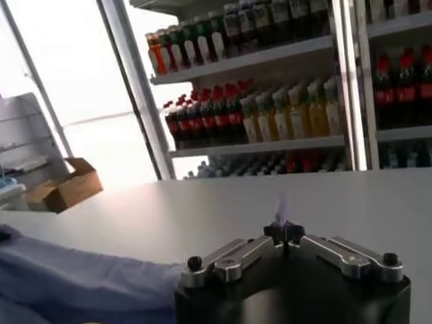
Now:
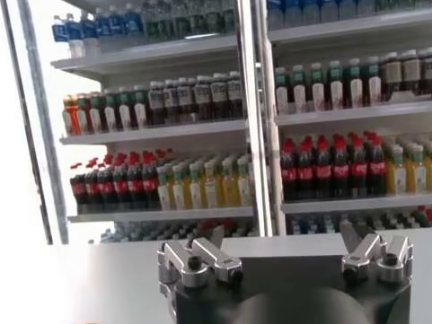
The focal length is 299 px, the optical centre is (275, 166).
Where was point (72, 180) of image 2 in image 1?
[167, 118]
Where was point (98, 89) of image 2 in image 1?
[175, 23]
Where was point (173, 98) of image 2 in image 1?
[249, 20]
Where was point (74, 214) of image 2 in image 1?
[174, 149]
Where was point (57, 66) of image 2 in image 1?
[136, 5]
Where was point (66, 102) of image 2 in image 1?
[149, 41]
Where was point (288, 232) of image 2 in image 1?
[382, 163]
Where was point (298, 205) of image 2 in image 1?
[395, 131]
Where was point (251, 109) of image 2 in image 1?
[337, 19]
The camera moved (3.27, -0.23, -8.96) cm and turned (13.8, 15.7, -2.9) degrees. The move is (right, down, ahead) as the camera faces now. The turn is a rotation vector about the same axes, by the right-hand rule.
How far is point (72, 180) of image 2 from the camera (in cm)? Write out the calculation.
Same point in image 1: (167, 118)
Lens distortion: small
Corrected for the turn = (167, 118) rotated by (-13.8, -15.7, 2.9) degrees = (64, 181)
Parallax in x = 64 − 72 = -8 px, too small to triangulate
Depth ≈ 135.0 cm
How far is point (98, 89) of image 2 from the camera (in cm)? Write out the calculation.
Same point in image 1: (175, 23)
Lens distortion: small
Corrected for the turn = (175, 23) rotated by (-13.8, -15.7, 2.9) degrees = (93, 84)
Parallax in x = 93 − 98 = -5 px, too small to triangulate
Depth ≈ 171.7 cm
